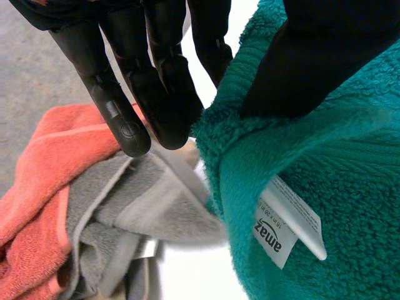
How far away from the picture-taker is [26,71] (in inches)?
18.71

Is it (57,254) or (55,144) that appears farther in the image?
(55,144)

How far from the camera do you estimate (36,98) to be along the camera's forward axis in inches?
19.34

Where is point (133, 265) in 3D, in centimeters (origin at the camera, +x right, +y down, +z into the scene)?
(-6.9, 11.5, 24.8)

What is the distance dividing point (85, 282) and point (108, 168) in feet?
0.394

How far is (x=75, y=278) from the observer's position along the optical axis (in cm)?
24.7

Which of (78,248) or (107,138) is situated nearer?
(78,248)

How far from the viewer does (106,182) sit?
24.5 cm

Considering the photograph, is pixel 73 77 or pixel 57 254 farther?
pixel 73 77

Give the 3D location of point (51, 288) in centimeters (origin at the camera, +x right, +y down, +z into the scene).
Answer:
(-14.7, 13.5, 24.0)

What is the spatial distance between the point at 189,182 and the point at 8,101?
0.447 meters

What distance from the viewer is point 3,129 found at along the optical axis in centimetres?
47.6

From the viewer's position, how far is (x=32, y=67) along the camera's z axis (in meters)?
0.479

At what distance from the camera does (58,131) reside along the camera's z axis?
1.007 ft

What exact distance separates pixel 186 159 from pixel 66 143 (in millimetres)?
143

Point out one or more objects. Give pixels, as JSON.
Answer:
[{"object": "white label", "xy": [284, 226]}, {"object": "green towel", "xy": [325, 175]}]

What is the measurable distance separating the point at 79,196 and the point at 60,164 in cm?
4.8

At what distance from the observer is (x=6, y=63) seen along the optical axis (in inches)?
18.06
